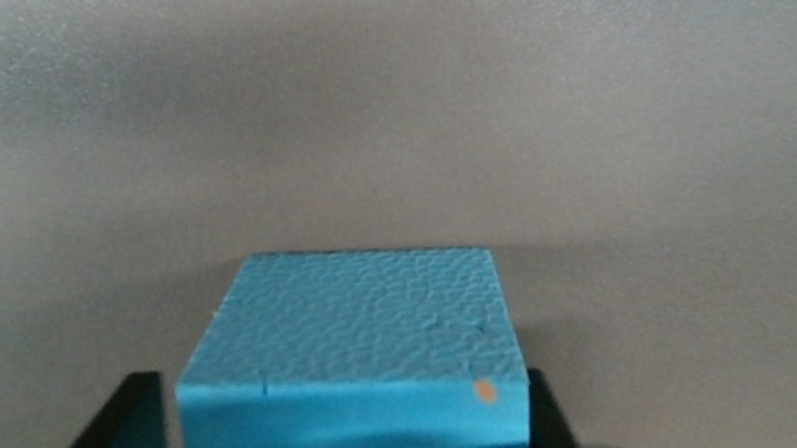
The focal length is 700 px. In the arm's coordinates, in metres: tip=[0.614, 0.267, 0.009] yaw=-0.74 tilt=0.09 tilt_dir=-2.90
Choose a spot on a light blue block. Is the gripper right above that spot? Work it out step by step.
Light blue block: pixel (355, 421)
Spot straight below the gripper: (336, 387)
Error right in the image ≈ 0.009 m
Error up in the image ≈ 0.023 m (as if seen from straight overhead; perspective puts the point's pixel below the landing spot)
Image right, in the arm's axes = (cos(yaw), sin(yaw)) = (cos(-0.74), sin(-0.74)) = (0.738, -0.674)
Image up, in the arm's axes = (-sin(yaw), cos(yaw)) = (0.674, 0.738)
Move = error right * image right + error up * image up = 0.009 * (0.738, -0.674) + 0.023 * (0.674, 0.738) = (0.022, 0.011) m
Target = tip + move = (0.614, 0.267) + (0.022, 0.011) = (0.636, 0.278) m
Length of the move = sqrt(0.022^2 + 0.011^2) = 0.025 m
Lined up (within 0.02 m)? 0.025 >= 0.02, so no
